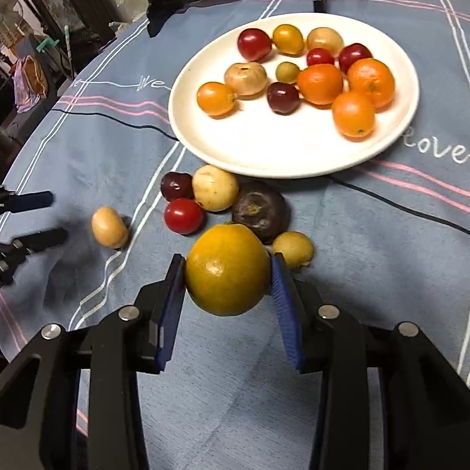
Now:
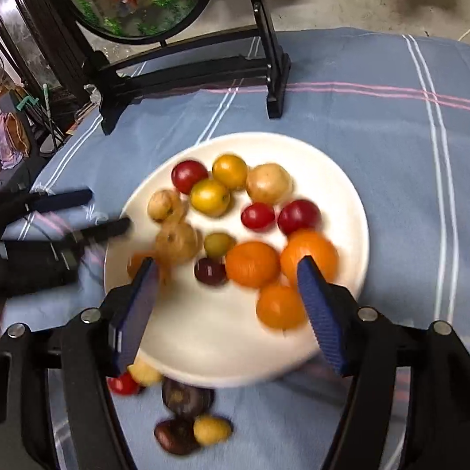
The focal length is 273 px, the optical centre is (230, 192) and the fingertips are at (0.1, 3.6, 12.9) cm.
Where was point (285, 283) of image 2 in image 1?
[354, 92]
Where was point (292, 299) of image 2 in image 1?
[364, 101]
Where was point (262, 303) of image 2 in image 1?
[337, 108]
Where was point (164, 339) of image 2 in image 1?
[235, 150]
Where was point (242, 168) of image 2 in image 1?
[299, 35]
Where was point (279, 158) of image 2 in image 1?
[332, 27]
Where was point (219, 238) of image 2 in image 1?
[288, 65]
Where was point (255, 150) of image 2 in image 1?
[309, 24]
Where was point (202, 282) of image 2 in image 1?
[274, 106]
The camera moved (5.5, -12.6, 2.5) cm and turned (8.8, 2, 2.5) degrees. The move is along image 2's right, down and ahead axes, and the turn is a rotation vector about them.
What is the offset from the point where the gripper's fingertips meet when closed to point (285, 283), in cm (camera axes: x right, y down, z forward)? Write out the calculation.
Same point in image 1: (354, 92)
Lens distortion: too large to triangulate
Estimated depth ≈ 19.8 cm
Right of the camera ≈ 4.2 cm
Down from the camera ≈ 7.0 cm
From the fingertips = (right, down, depth) - fingertips = (4.2, 7.0, 19.8) - (0.1, 3.6, 12.9) = (4.1, 3.4, 6.9) cm
Would closing now pinch that exact spot? no
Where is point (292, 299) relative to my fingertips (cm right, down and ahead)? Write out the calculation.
Same point in image 1: (364, 101)
Lens distortion: too large to triangulate
Estimated depth ≈ 18.1 cm
Right of the camera ≈ 4.4 cm
Down from the camera ≈ 7.6 cm
From the fingertips = (right, down, depth) - fingertips = (4.4, 7.6, 18.1) - (0.1, 3.6, 12.9) = (4.3, 4.0, 5.2) cm
Would closing now pinch that exact spot? no
